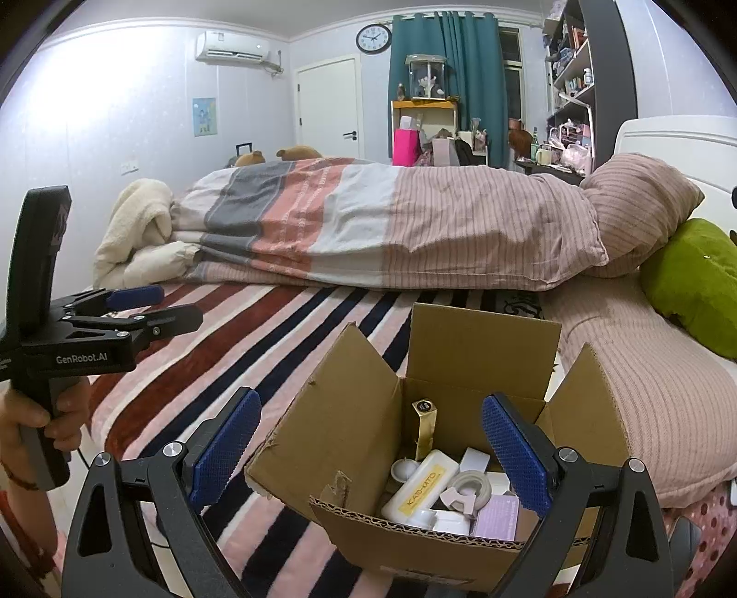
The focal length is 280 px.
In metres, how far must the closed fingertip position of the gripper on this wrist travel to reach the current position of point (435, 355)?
0.119

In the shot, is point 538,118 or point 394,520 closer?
point 394,520

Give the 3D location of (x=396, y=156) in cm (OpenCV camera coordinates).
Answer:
(27.7, -147.5, 235.7)

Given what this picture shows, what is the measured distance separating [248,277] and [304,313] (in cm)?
21.4

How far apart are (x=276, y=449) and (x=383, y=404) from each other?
4.33 inches

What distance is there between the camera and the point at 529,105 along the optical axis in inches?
72.46

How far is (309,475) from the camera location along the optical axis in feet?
0.478

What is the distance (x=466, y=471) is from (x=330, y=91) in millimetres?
3591

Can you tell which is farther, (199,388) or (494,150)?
(494,150)

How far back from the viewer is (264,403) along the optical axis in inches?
13.90

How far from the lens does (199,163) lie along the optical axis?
1.961m

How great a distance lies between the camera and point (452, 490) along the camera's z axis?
0.210 metres

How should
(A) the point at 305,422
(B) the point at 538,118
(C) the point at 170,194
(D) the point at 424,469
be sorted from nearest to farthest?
(A) the point at 305,422 → (D) the point at 424,469 → (C) the point at 170,194 → (B) the point at 538,118

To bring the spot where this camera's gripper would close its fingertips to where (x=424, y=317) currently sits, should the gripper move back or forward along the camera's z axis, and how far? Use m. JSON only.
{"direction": "forward", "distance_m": 0.102}

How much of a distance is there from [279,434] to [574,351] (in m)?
0.419

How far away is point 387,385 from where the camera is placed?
9.22 inches

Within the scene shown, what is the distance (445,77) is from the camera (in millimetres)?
1907

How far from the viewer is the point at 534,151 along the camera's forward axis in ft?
4.099

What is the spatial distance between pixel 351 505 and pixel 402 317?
1.250 ft

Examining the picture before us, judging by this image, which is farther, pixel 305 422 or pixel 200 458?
pixel 305 422

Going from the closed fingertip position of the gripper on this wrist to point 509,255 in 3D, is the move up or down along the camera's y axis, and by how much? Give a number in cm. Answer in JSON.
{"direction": "up", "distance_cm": 14.0}

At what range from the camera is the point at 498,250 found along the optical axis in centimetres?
45.4

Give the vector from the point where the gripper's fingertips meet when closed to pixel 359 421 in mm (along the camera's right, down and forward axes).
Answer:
(-7, 41, 67)

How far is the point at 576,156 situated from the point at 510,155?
1395 millimetres

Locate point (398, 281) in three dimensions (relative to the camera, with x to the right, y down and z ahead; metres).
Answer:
(0.060, -0.063, 0.539)

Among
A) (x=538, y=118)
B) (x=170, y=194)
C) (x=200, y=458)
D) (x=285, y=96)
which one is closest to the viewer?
(x=200, y=458)

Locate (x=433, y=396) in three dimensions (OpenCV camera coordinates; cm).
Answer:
(6.0, 7.5, 24.5)
